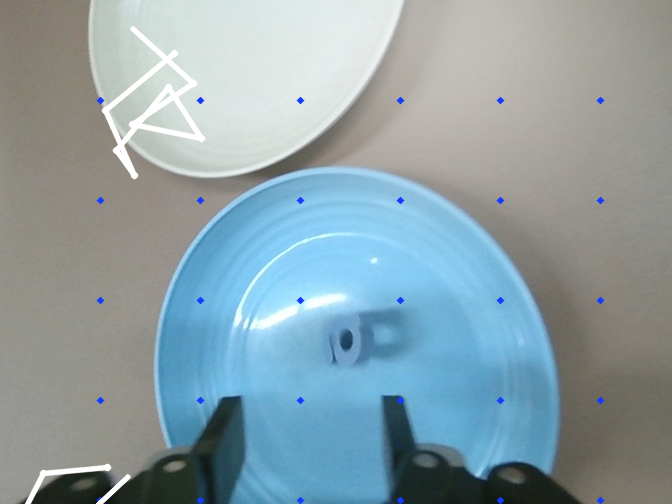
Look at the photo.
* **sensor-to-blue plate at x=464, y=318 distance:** 210 mm.
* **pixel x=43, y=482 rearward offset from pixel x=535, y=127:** 126 mm.
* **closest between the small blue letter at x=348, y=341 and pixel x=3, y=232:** The small blue letter at x=348, y=341.
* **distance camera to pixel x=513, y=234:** 209 mm.
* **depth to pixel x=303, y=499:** 237 mm.
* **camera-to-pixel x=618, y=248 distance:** 193 mm.
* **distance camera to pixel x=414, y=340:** 220 mm.
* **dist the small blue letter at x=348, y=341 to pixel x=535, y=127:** 129 mm.
